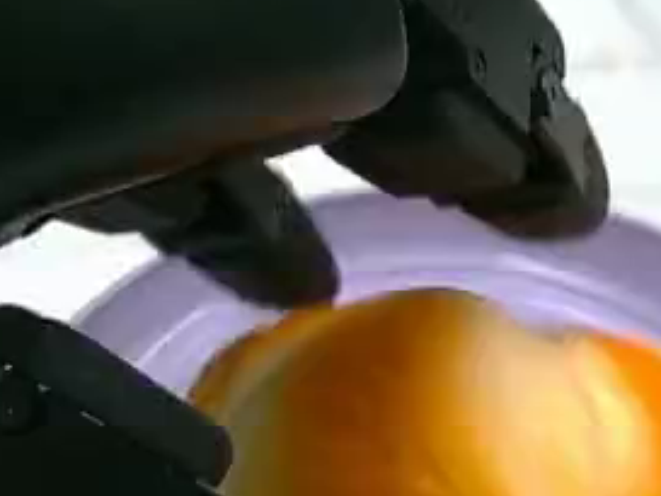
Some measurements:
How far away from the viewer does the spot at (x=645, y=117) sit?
359 mm

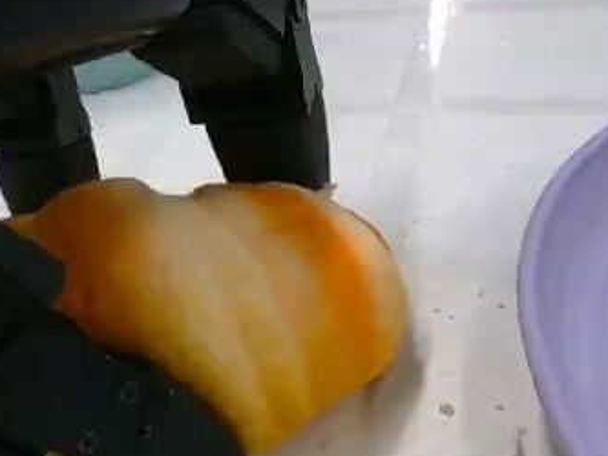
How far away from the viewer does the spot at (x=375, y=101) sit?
268 mm

